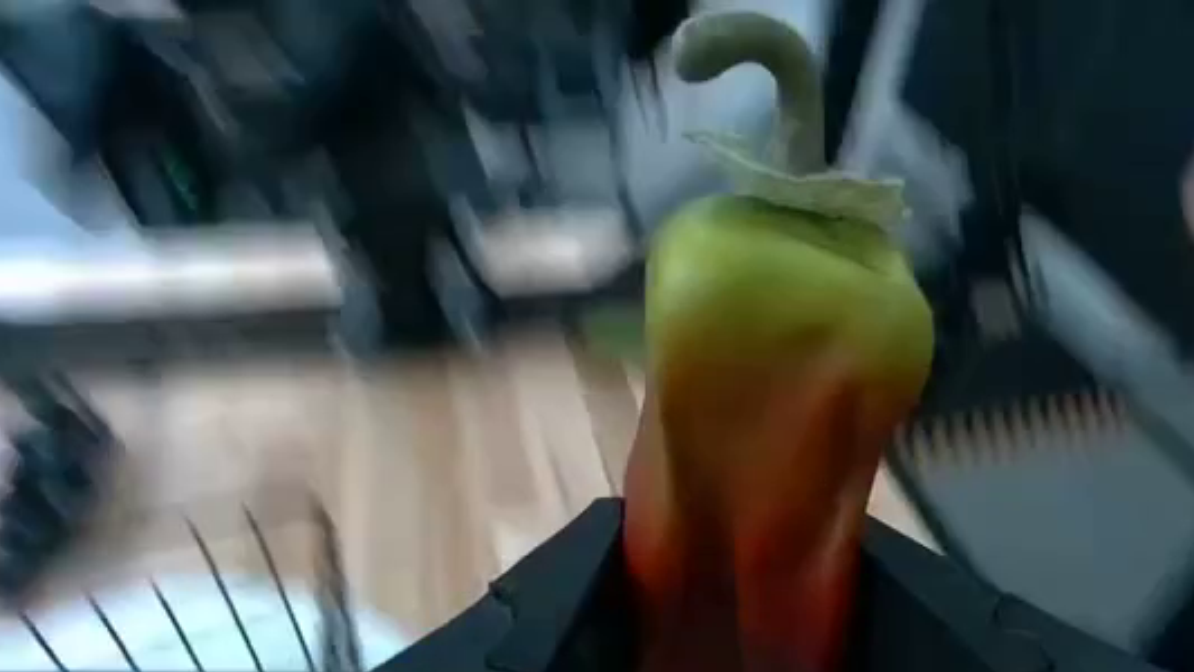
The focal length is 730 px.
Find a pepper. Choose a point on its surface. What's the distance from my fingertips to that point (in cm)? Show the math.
Where the fingertips would meet: pixel (735, 536), depth ≈ 11.0 cm
Pepper: pixel (785, 305), depth ≈ 7.6 cm
Forward = object depth − fingertip depth = 7.6 − 11.0 = -3.4 cm
Right of the fingertips ≈ 0.2 cm
Down from the fingertips ≈ -3.0 cm
Distance = √(forward² + right² + down²) = √((-3.4)² + 0.2² + (-3.0)²) = 4.5 cm
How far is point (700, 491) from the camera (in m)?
0.082
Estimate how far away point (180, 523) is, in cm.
47.4
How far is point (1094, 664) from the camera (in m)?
0.061
